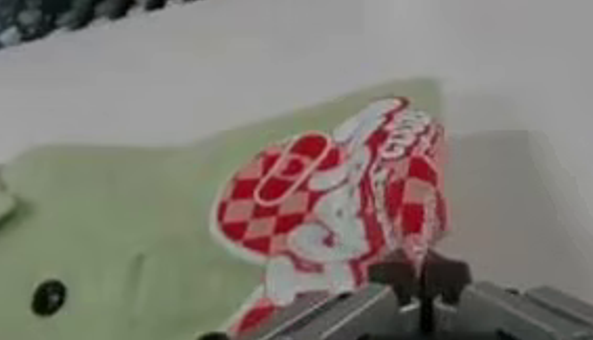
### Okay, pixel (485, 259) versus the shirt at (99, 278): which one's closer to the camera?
pixel (485, 259)

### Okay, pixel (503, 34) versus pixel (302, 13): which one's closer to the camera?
pixel (503, 34)

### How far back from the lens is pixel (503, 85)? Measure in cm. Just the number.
33.8

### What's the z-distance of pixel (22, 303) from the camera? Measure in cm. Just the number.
33.2

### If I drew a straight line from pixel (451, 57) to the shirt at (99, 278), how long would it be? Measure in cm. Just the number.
20.6

